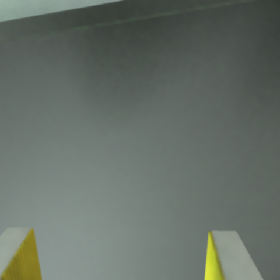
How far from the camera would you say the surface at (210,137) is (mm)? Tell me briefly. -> 144 millimeters from the camera.
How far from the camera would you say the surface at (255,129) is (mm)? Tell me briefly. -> Around 141 millimeters.
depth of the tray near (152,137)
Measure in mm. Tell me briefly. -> Looks like 146 millimeters.
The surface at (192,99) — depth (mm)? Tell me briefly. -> It's 138 millimeters away.
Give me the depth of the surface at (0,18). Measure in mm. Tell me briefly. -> 134 millimeters or so.
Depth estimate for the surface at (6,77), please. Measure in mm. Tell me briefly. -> 140 millimeters from the camera.
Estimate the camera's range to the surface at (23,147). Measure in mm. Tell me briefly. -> The surface at (23,147) sits about 152 millimeters away.
